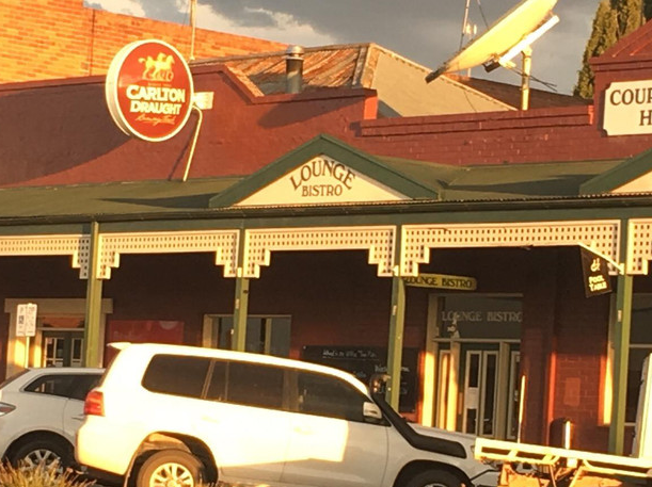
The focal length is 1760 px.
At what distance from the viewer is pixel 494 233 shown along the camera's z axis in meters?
22.7

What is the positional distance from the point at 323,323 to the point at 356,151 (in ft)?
15.7

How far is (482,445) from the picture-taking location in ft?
52.1

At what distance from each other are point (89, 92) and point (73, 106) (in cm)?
42

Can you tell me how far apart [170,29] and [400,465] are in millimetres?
24114

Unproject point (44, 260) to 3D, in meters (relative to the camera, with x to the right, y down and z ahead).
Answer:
(-5.05, 0.30, 31.52)

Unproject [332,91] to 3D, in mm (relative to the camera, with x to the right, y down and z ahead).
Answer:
(99, -2391, 27745)

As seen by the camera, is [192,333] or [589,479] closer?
[589,479]

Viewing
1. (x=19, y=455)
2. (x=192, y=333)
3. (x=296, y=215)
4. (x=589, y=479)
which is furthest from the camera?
(x=192, y=333)

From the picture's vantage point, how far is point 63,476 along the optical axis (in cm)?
1321

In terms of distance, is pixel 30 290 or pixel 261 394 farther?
pixel 30 290

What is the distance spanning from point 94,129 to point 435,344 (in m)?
8.02

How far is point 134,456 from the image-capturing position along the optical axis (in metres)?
18.8

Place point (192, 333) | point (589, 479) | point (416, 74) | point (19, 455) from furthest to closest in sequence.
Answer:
point (416, 74) > point (192, 333) > point (19, 455) > point (589, 479)

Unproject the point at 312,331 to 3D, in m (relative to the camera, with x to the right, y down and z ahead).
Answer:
(-0.22, 1.41, 27.95)

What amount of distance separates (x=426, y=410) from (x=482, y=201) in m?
4.98

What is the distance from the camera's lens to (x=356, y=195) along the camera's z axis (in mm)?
23940

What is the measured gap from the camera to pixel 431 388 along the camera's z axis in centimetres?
2665

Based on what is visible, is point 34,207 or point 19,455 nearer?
point 19,455

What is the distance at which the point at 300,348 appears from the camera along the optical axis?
27973mm

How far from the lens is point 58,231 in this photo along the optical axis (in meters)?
27.5

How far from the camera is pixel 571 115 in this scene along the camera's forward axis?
2496cm

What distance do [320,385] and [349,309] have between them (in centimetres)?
843
